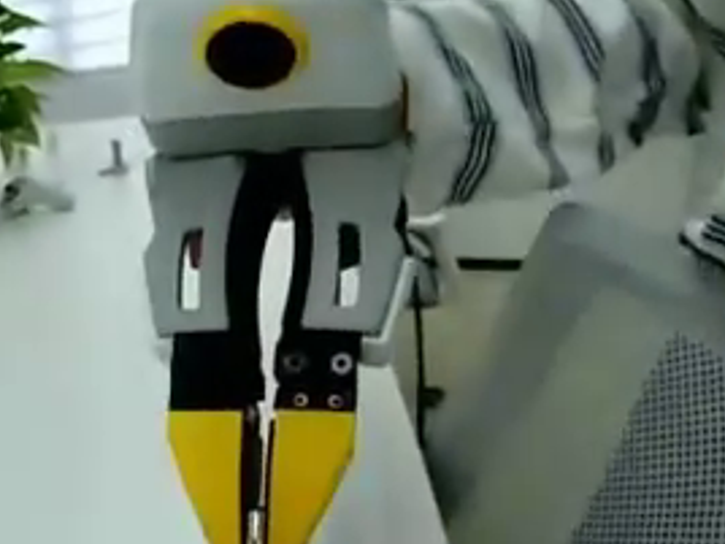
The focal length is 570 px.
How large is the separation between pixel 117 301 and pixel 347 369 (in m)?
0.400

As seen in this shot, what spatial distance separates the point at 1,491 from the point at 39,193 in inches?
24.24

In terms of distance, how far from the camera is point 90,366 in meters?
0.383

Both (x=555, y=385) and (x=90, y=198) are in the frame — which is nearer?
(x=555, y=385)

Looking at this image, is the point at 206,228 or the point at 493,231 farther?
the point at 493,231

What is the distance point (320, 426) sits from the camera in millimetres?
139

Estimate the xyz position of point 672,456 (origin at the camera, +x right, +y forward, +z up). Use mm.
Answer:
(137, 214, -71)

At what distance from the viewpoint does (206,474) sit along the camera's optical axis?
0.133 m

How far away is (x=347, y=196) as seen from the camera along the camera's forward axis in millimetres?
170

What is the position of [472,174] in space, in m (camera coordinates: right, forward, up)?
(0.052, 0.263, 0.046)

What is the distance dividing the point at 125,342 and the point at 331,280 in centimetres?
32.1

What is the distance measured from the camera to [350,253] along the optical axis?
0.535 feet

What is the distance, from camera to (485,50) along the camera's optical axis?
24.8 cm

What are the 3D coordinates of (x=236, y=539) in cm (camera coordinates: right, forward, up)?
(-2.9, 12.7, -6.5)

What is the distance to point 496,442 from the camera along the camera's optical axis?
315 millimetres

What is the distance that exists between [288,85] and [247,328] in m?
0.068

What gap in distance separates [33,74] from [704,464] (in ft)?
2.724

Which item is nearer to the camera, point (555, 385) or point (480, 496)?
point (555, 385)

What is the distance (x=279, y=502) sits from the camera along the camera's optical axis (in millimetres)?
131

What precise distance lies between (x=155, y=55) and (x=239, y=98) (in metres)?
0.025

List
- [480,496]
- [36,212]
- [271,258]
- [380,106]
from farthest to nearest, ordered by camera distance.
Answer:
[36,212] > [271,258] > [480,496] > [380,106]

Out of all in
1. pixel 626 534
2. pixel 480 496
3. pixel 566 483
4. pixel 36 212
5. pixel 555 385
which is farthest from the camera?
pixel 36 212

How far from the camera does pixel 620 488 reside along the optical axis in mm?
235
